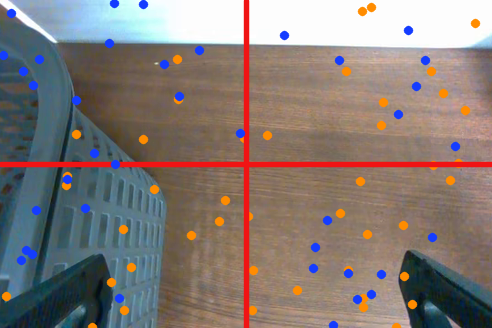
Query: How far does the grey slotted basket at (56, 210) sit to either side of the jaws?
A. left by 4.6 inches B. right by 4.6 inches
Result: A
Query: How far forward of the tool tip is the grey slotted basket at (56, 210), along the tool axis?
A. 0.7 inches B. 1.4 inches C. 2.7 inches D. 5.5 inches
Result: C
